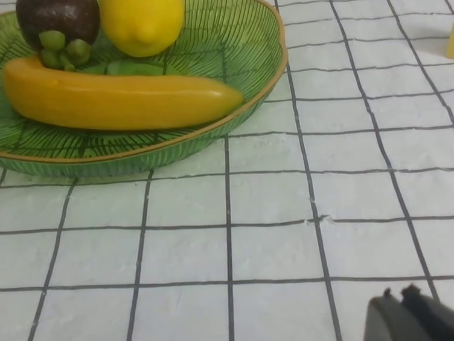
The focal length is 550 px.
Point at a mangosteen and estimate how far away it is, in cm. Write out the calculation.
Location: (58, 8)
Edge pixels: (19, 23), (99, 23)
Apparent size = 99 - 19 = 80 px
Actual size ≈ 6.2 cm
Depth = focal length × actual size / apparent size = 550 × 6.2 / 80 = 42.6 cm
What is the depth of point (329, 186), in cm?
31.4
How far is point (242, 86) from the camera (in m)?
0.394
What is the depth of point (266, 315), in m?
0.257
